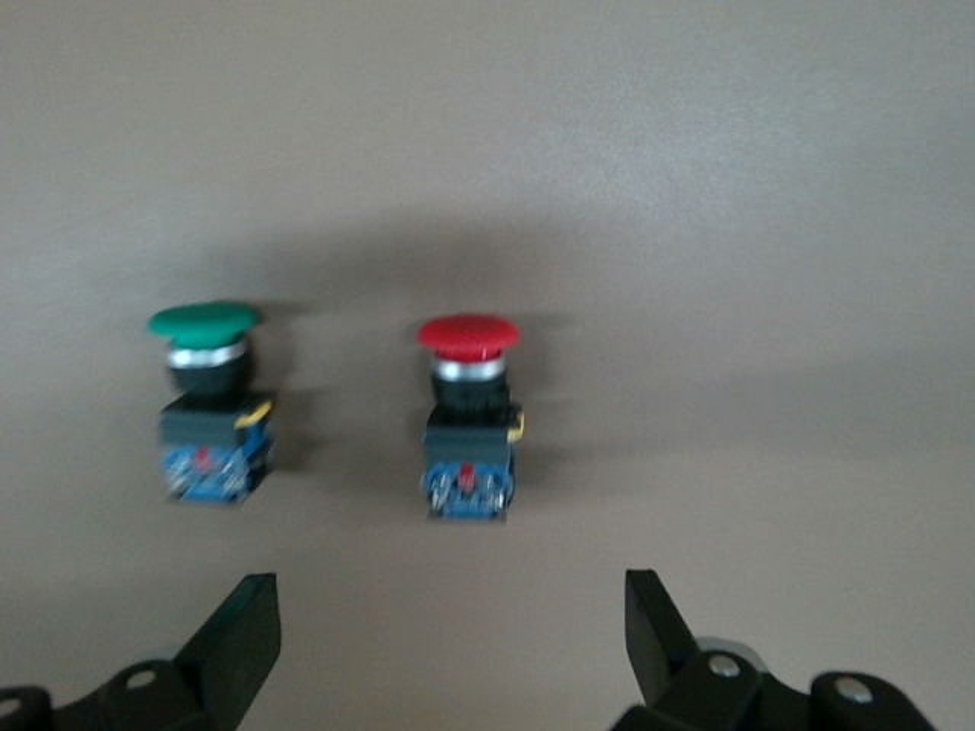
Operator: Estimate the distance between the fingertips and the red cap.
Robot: 94 millimetres
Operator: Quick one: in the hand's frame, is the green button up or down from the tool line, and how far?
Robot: up 68 millimetres
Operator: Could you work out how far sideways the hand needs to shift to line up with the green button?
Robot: left 98 millimetres
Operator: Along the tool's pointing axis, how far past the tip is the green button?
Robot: 73 millimetres
